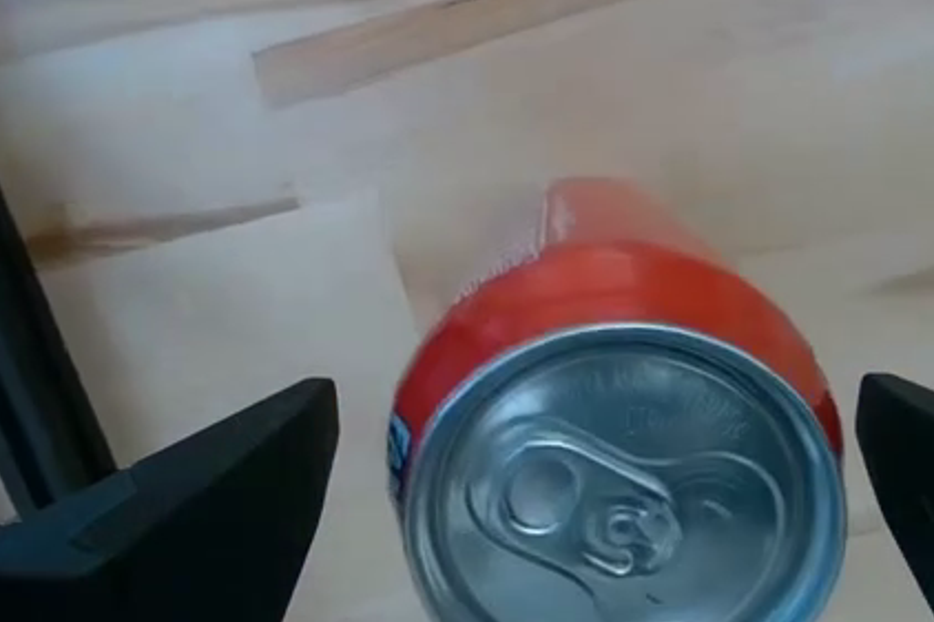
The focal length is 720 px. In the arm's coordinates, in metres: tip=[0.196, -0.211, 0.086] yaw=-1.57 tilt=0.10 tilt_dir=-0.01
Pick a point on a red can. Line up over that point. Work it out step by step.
Red can: pixel (620, 483)
Going straight down, the gripper lands at: (598, 414)
Error right in the image: about 0.001 m
Error up in the image: about -0.001 m
Image right, in the arm's axes = (cos(yaw), sin(yaw)) = (cos(-1.57), sin(-1.57)) = (0.001, -1.000)
Image up, in the arm's axes = (-sin(yaw), cos(yaw)) = (1.000, 0.001)
Move = error right * image right + error up * image up = 0.001 * (0.001, -1.000) + (-0.001) * (1.000, 0.001) = (-0.001, -0.001) m
Goal = tip + move = (0.196, -0.211) + (-0.001, -0.001) = (0.195, -0.212) m
Length of the move = sqrt((-0.001)^2 + (-0.001)^2) = 0.001 m
Lined up before the move (within 0.02 m)? 0.001 < 0.02, so yes
